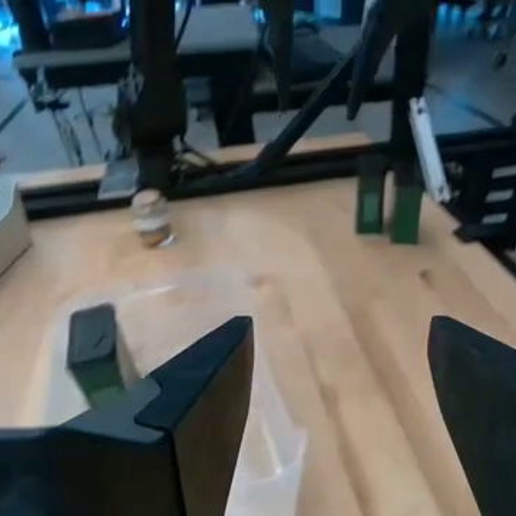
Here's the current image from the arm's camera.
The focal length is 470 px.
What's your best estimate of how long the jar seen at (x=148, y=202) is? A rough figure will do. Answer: 7 cm
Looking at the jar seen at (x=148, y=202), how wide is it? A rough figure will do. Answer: 4 cm
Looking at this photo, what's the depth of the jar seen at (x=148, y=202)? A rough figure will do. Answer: 54 cm
